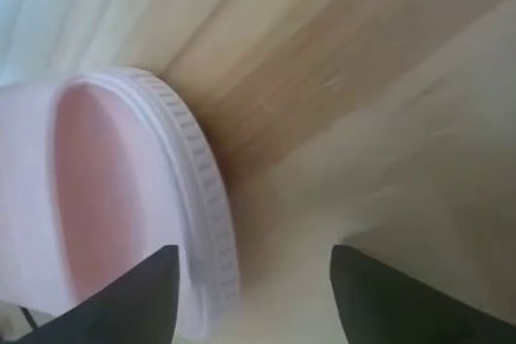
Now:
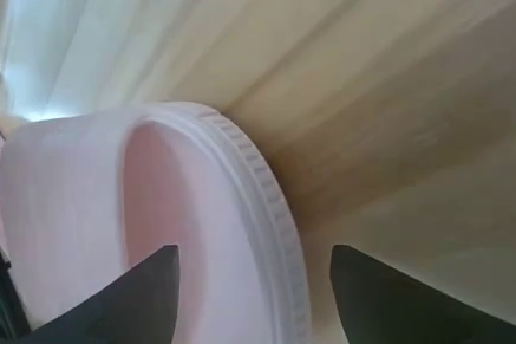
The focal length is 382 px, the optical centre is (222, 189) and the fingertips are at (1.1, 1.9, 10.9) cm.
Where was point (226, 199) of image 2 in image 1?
[159, 169]
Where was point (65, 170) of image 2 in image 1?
out of view
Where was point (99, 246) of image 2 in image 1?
[32, 221]
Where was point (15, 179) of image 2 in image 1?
out of view
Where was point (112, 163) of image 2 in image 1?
[43, 126]
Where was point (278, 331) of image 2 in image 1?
[203, 293]
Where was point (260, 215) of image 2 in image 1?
[190, 186]
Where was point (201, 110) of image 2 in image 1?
[136, 72]
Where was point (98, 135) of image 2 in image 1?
[31, 97]
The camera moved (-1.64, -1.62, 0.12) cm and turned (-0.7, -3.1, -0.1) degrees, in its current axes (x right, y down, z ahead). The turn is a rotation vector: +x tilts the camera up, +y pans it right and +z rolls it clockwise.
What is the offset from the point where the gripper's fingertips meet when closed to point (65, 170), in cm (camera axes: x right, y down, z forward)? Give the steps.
In image 1: out of view, so can't triangulate
Depth ≈ 14.3 cm
Right of the camera = (x - centre x) * depth / focal length = (65 - 222) * 14.3 / 382 = -5.9 cm
Down from the camera = (y - centre y) * depth / focal length = (170 - 189) * 14.3 / 382 = -0.7 cm
Offset = (right, down, depth) - fingertips = (-5.9, -0.7, 14.3) - (1.1, 1.9, 10.9) = (-7.0, -2.6, 3.4) cm
Is that point where the fingertips would close? no
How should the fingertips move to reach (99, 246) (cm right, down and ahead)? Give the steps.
In image 1: (32, 221)
Lens distortion: small
With the camera's turn undone = (32, 221) rotated by (0.7, 3.1, 0.1) degrees = (57, 215)
Parallax in x = 57 - 99 = -42 px
Pixels from centre = 57 - 222 = -165 px
Depth = (focal length * move right - pixels from centre * move ahead) / parallax = (382 * (-1.64) - (-165) * 0.12) / (-42) = (-626.48 - (-19.8)) / (-42) = -606.68 / (-42) = 14.4 cm
Right of the camera = (x - centre x) * depth / focal length = (99 - 222) * 14.4 / 382 = -4.6 cm
Down from the camera = (y - centre y) * depth / focal length = (246 - 189) * 14.4 / 382 = 2.1 cm
Offset = (right, down, depth) - fingertips = (-4.6, 2.1, 14.4) - (1.1, 1.9, 10.9) = (-5.7, 0.2, 3.5) cm
Is that point where the fingertips would close? no
